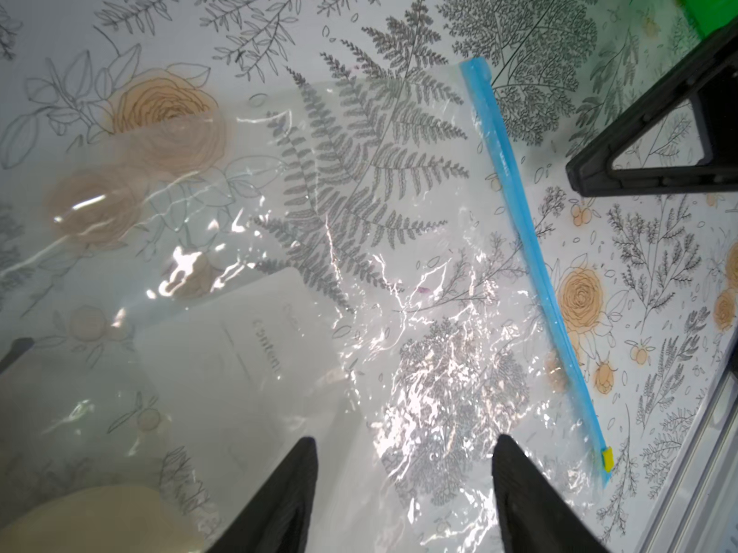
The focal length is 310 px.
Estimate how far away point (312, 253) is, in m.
0.147
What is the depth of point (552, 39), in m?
0.193
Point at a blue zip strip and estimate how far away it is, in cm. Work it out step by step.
Position in the image: (477, 73)
Opposite edges: (472, 59), (604, 452)
Size in pixels = √((604 - 472)² + (452 - 59)²) = 415 px
Physical size ≈ 24.4 cm
Depth = focal length × physical size / size in pixels = 310 × 24.4 / 415 = 18.2 cm
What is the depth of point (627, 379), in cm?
22.0
